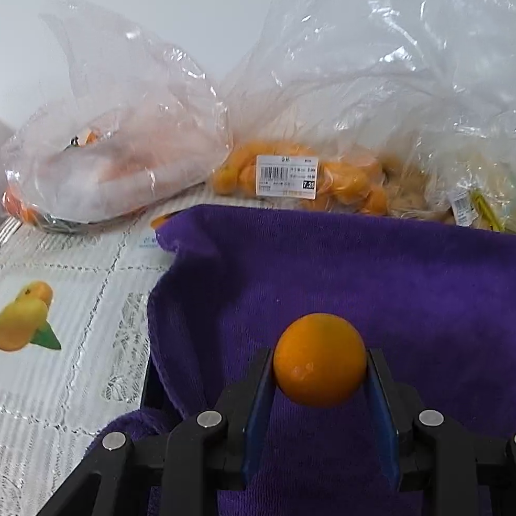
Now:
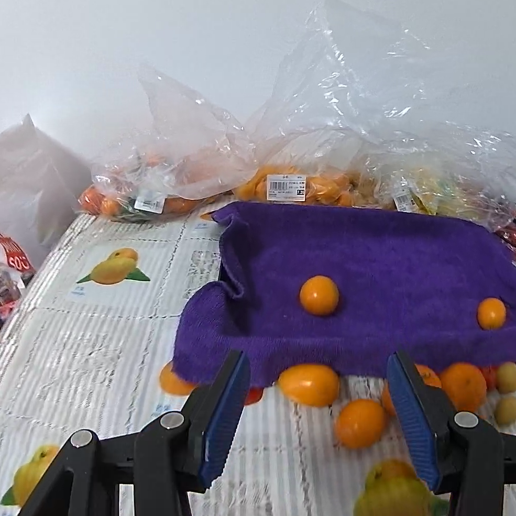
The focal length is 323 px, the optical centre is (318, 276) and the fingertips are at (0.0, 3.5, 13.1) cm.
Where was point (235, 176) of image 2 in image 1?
[194, 164]
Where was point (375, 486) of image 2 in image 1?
out of view
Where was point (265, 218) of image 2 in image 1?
[249, 233]
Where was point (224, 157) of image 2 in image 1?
[176, 130]
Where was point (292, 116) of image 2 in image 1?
[299, 48]
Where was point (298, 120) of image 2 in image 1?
[306, 51]
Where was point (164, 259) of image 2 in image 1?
[85, 306]
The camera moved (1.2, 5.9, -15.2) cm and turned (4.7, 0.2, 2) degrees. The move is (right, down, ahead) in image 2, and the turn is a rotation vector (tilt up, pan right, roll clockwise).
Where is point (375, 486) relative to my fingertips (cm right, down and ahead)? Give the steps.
In image 1: out of view, so can't triangulate
Depth by eye ≈ 17.7 cm
Right of the camera ≈ 3.8 cm
Down from the camera ≈ 13.8 cm
Offset = (right, down, depth) - fingertips = (3.8, 13.8, 17.7) - (0.0, 3.5, 13.1) = (3.8, 10.3, 4.6) cm
Would the fingertips close on that exact spot? no
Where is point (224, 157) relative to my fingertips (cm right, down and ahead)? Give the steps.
In image 1: (176, 130)
Lens distortion: too large to triangulate
Depth by eye ≈ 32.0 cm
Right of the camera ≈ -10.1 cm
Down from the camera ≈ -12.8 cm
Offset = (right, down, depth) - fingertips = (-10.1, -12.8, 32.0) - (0.0, 3.5, 13.1) = (-10.1, -16.3, 18.9) cm
Would the fingertips close on that exact spot? no
